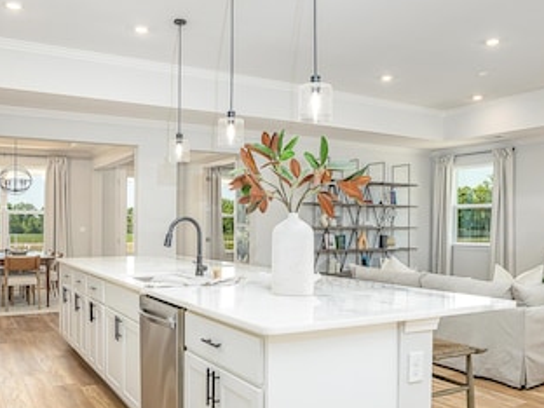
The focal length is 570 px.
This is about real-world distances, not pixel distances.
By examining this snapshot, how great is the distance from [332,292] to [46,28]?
12.6ft

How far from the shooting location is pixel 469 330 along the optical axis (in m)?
4.38

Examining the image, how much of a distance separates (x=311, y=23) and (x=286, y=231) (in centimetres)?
286

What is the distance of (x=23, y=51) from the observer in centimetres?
562

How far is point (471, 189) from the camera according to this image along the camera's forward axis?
9.16 m

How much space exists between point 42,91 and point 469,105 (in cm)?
555

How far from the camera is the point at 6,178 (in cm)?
944

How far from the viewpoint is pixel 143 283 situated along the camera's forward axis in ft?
10.8

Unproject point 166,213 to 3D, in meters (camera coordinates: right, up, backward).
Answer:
(-1.32, -0.13, -7.23)

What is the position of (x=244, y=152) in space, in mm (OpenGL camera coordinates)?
(-120, 229, -2615)

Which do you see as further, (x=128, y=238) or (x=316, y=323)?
(x=128, y=238)

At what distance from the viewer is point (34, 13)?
482cm

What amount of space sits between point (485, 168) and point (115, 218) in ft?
21.4

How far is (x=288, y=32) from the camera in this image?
17.0 feet

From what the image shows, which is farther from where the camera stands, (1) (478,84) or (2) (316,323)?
(1) (478,84)

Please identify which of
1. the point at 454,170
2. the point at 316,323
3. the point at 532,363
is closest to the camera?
the point at 316,323

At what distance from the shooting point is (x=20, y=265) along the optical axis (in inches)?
320

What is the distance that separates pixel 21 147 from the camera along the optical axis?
34.0ft

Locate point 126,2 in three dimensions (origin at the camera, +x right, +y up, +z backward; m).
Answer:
(-1.12, 1.55, -4.57)

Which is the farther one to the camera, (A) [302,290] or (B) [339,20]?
(B) [339,20]

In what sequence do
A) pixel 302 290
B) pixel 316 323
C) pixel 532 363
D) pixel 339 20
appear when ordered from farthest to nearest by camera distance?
pixel 339 20 > pixel 532 363 > pixel 302 290 > pixel 316 323

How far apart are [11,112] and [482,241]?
6846 millimetres

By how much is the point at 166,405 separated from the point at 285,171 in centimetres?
126
